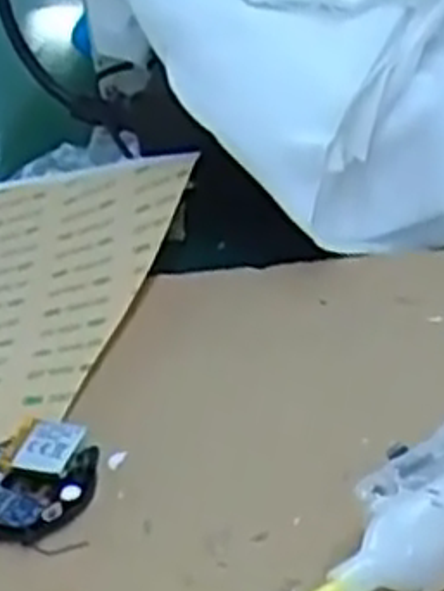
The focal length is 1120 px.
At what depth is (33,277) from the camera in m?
0.461

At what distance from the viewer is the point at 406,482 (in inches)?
11.94

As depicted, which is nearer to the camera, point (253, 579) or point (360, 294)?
point (253, 579)

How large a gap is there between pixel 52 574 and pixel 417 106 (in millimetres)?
227

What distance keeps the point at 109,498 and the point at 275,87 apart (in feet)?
0.561

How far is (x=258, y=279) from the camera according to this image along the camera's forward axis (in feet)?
1.446

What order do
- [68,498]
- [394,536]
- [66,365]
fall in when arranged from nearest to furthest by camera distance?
[394,536]
[68,498]
[66,365]

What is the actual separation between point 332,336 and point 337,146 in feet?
0.236

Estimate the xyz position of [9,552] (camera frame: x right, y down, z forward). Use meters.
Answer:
(-0.063, 0.076, 0.338)

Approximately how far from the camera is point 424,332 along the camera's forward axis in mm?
401

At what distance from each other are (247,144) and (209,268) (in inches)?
2.07

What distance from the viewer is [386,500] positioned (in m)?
0.302

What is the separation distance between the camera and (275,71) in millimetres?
431

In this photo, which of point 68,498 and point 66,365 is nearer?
point 68,498

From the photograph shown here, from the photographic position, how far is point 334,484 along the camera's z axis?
346 millimetres

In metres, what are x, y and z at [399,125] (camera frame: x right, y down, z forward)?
(0.070, -0.067, 0.432)

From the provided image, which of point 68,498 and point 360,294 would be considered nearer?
point 68,498

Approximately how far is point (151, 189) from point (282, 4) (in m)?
0.093

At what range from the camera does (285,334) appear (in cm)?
41.5

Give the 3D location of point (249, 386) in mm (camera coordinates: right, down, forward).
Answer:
(10, 31, 390)

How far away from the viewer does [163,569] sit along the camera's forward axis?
12.94 inches

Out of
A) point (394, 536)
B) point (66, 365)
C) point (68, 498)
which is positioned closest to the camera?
point (394, 536)

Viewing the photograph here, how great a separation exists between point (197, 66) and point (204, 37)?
1.2 centimetres
